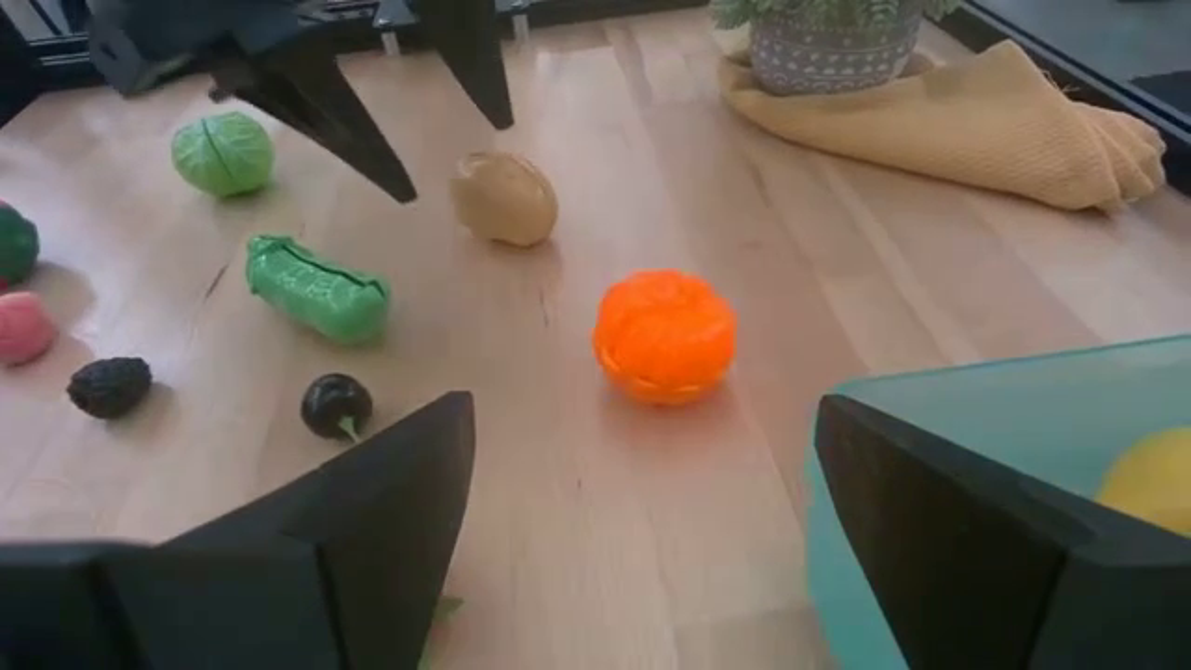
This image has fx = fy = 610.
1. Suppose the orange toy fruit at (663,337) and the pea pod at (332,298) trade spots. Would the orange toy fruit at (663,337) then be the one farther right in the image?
No.
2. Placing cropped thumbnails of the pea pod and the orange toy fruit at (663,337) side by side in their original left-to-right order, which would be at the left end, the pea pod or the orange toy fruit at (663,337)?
The pea pod.
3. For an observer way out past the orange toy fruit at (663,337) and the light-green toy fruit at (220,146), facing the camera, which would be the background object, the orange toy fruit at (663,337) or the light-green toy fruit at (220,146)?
The orange toy fruit.
